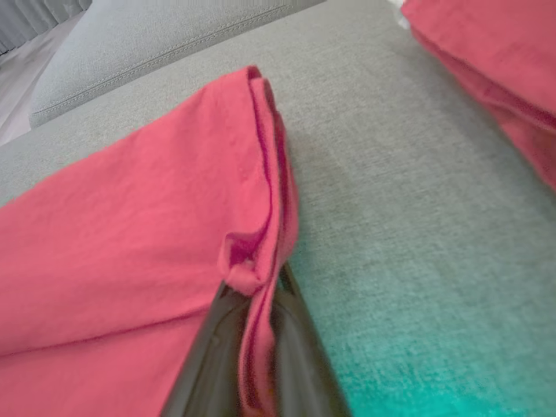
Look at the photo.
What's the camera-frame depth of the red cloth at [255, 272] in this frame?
8.2 centimeters
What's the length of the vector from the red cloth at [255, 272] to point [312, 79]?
12.5 centimeters
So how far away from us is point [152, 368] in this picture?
8.6 centimeters
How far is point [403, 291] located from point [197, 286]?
6.6 centimeters
